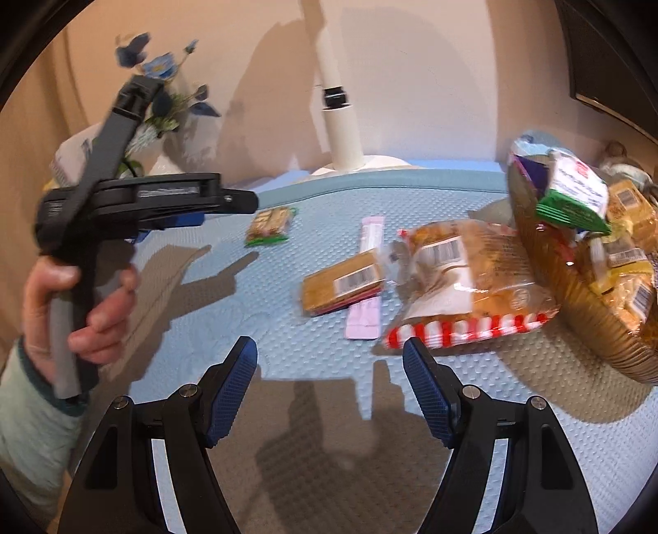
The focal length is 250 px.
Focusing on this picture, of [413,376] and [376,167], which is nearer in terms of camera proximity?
[413,376]

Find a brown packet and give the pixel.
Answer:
(344, 287)

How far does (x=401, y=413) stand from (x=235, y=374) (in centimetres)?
9.6

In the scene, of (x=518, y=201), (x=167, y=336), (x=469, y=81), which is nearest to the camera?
(x=518, y=201)

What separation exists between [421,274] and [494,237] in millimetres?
55

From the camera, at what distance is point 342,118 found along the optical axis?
0.30 meters

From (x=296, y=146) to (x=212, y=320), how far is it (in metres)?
0.35

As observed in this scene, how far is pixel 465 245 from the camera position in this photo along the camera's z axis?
0.14m

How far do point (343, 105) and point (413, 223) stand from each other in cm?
20.6

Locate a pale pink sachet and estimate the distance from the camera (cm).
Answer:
(364, 320), 17.3 cm

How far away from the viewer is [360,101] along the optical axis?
1.100 feet

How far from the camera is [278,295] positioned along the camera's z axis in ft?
0.70

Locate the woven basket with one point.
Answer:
(596, 328)

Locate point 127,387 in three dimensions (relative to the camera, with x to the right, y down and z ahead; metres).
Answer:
(-0.191, 0.108, 0.168)

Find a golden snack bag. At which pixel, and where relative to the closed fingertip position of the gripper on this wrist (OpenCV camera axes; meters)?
(464, 282), offset (0.072, -0.032, -0.010)

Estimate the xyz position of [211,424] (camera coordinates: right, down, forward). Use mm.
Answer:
(-35, 45, 61)

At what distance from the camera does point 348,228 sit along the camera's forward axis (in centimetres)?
25.9

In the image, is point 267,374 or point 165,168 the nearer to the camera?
point 267,374

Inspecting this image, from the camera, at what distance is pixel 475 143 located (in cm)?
33.3

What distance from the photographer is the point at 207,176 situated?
128 mm

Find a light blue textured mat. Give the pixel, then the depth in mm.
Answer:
(288, 328), 188 mm

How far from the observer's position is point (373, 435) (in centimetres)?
12.0
